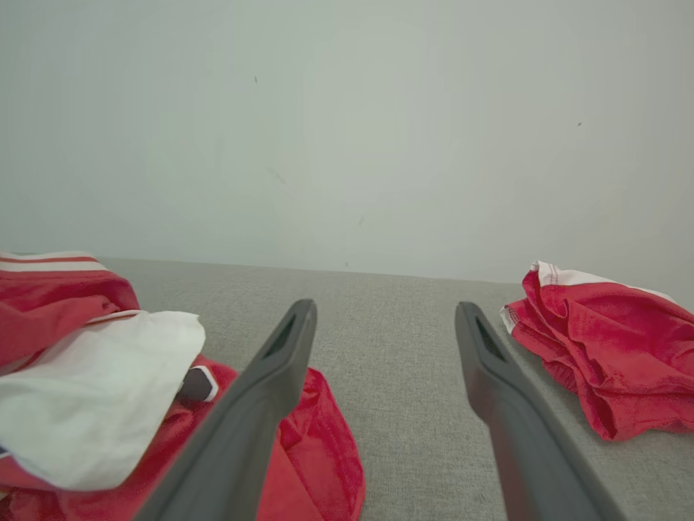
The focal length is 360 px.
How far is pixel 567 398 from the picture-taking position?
0.807ft

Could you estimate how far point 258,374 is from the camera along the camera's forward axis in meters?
0.081

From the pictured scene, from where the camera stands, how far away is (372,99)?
60.1 cm

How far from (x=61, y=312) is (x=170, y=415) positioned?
89mm

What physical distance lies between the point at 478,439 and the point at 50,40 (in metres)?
0.913

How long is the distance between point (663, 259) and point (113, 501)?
2.816ft

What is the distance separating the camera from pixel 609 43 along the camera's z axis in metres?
0.499

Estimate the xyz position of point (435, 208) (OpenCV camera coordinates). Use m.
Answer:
(0.167, -0.098, 0.656)

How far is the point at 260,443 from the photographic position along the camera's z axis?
7.3 cm

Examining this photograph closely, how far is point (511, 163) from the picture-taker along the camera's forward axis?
0.597 m

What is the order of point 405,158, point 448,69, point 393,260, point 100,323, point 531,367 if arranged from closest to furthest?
1. point 100,323
2. point 531,367
3. point 448,69
4. point 405,158
5. point 393,260

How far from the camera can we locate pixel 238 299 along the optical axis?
1.239 ft

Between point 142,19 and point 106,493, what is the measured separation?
2.381 ft

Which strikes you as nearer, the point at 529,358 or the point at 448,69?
the point at 529,358

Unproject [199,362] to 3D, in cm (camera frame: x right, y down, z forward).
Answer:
(-8.2, 5.7, 20.9)

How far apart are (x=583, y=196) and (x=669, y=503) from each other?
0.548 meters

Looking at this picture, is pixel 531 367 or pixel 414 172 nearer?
pixel 531 367

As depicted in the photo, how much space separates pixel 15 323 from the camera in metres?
0.185

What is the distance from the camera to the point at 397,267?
2.365 ft

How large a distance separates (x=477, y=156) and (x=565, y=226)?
0.716 ft

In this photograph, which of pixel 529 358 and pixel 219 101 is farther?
pixel 219 101

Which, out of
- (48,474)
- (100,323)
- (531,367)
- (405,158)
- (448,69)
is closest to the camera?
(48,474)

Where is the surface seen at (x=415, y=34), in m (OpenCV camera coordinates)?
(0.108, -0.361, 0.551)
